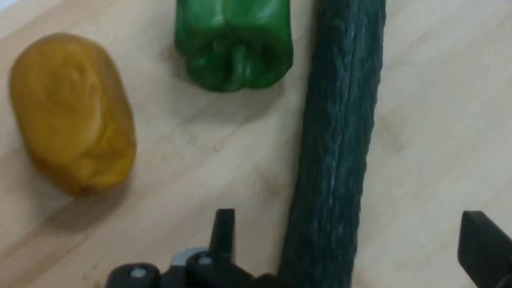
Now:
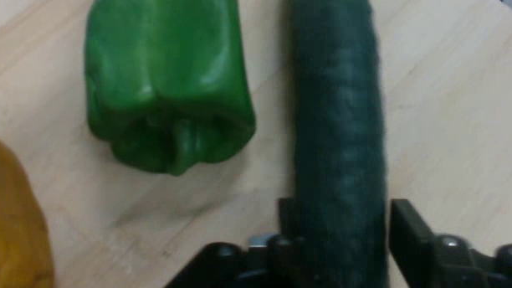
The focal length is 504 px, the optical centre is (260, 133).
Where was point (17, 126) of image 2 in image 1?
[115, 46]
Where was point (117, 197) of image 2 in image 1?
[183, 105]
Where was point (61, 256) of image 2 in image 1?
[139, 141]
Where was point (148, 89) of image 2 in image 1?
[220, 17]
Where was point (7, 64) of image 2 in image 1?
[110, 1]
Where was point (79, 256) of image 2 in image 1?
[152, 143]
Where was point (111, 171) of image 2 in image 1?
[180, 86]
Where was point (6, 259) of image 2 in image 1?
[111, 123]
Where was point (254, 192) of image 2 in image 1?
[285, 113]
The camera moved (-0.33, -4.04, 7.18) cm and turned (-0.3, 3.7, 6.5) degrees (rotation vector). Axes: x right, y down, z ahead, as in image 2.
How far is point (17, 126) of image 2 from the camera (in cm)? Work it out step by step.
Same point in image 1: (115, 46)
Lens distortion: small
With the camera's turn undone = (115, 46) rotated by (0.3, -3.7, -6.5) degrees = (70, 61)
Shift in y = 61 − 126 = -65 px
Pixels from centre = 61 − 133 = -72 px
Depth = (focal length × move down − pixels from centre × move ahead) / shift = (504 × (-4.04) − (-72) × 7.18) / (-65) = (-2036.16 − (-516.96)) / (-65) = -1519.2 / (-65) = 23.4 cm
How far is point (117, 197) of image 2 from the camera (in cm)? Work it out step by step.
Same point in image 1: (183, 105)
Lens distortion: small
With the camera's turn undone = (183, 105) rotated by (0.3, -3.7, -6.5) degrees = (146, 113)
Shift in y = 113 − 197 = -84 px
Pixels from centre = 113 − 133 = -20 px
Depth = (focal length × move down − pixels from centre × move ahead) / shift = (504 × (-4.04) − (-20) × 7.18) / (-84) = (-2036.16 − (-143.6)) / (-84) = -1892.56 / (-84) = 22.5 cm
